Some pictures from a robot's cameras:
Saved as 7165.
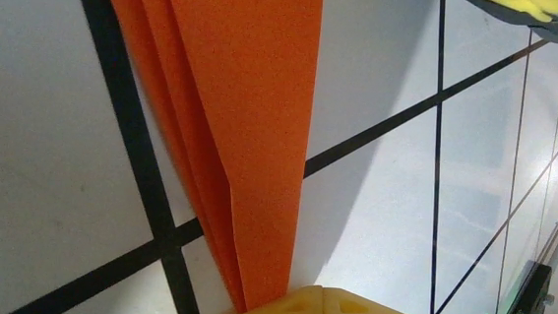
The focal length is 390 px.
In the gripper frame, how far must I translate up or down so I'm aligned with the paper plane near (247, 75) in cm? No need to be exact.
6 cm up
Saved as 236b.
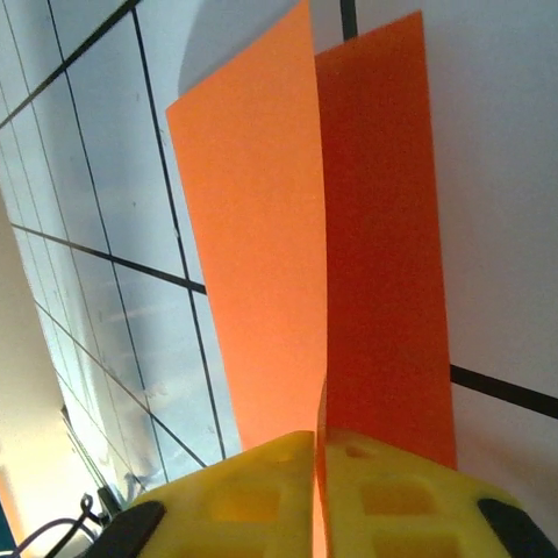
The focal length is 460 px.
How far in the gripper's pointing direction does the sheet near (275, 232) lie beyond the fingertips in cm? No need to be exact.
5 cm
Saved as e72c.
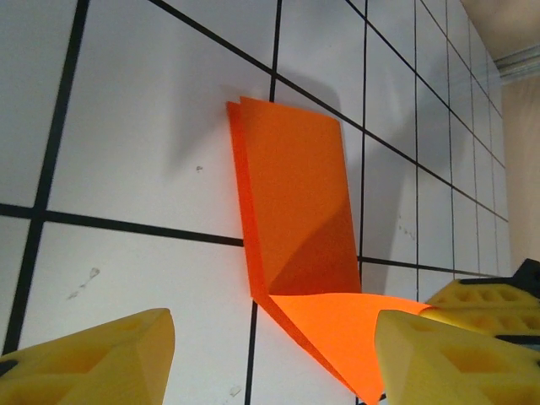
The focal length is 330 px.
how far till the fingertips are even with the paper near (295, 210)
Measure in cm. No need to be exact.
10 cm
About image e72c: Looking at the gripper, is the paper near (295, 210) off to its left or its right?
right
